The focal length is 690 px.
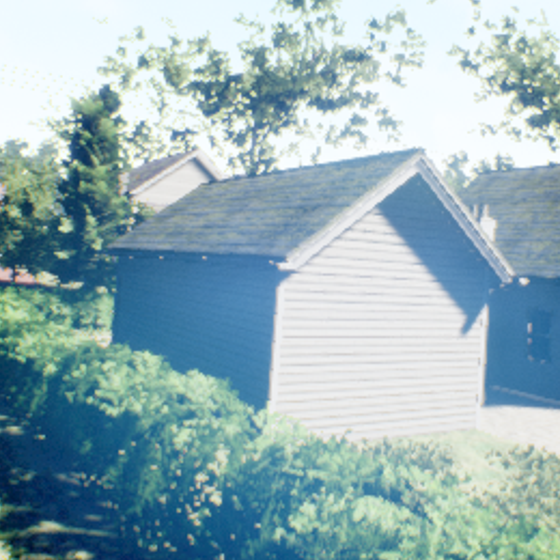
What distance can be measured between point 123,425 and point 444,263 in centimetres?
814

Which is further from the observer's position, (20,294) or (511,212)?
(20,294)

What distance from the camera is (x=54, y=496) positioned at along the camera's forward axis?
952 centimetres

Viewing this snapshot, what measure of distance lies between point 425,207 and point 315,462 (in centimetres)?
883

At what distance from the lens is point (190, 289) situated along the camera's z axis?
53.5 feet

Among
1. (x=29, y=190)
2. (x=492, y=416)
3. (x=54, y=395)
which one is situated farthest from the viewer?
(x=29, y=190)

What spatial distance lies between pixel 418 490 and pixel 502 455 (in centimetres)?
300

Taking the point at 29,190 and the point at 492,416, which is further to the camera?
the point at 29,190

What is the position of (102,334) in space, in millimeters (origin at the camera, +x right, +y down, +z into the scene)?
(-6857, 2080, 29101)

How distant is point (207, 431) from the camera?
23.1ft

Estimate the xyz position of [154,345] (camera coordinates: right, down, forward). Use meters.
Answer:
(-3.05, 1.60, 18.27)

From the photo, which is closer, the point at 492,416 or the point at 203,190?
the point at 492,416

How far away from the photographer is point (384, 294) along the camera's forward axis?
13656 mm

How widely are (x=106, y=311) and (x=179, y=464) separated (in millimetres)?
24528

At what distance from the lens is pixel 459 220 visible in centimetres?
1381

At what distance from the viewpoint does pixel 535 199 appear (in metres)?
23.7

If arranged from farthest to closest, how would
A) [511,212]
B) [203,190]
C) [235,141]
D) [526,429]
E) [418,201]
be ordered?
[235,141], [511,212], [203,190], [526,429], [418,201]

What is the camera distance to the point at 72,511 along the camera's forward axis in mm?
9240

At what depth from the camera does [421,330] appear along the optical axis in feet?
46.4

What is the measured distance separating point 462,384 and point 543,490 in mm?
4157

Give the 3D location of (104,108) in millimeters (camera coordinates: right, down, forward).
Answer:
(-11628, -11808, 48339)

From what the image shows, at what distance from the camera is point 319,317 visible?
42.6ft

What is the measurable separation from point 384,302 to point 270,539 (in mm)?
8519
